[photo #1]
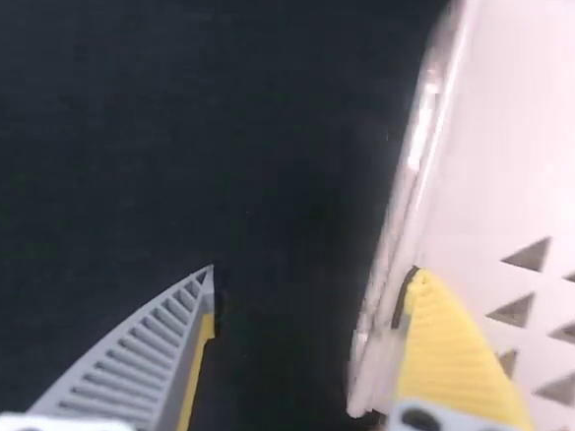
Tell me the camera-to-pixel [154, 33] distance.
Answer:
15.5 centimeters
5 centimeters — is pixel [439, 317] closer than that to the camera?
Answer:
nope
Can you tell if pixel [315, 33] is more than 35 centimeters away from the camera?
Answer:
nope
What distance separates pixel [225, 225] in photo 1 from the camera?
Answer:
16.1 centimeters
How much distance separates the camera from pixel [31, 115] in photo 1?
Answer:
15.1 centimeters
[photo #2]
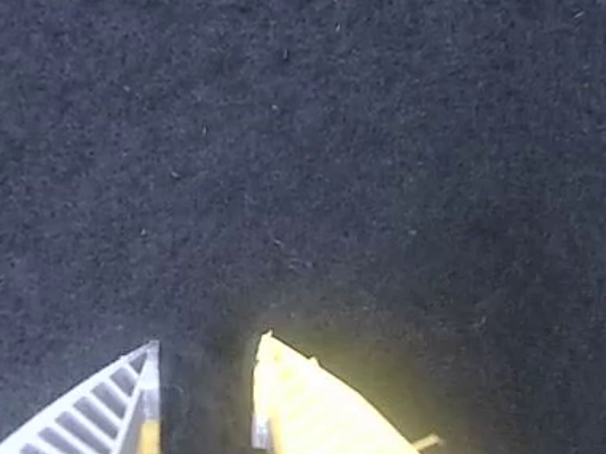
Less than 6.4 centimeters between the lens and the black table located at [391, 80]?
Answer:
nope
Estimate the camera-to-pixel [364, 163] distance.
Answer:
15.6 centimeters
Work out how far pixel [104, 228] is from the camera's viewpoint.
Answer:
14.1 centimeters
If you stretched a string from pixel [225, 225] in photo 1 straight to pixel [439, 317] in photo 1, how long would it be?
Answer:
8.2 centimeters
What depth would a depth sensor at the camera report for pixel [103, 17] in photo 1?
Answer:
15.2 centimeters
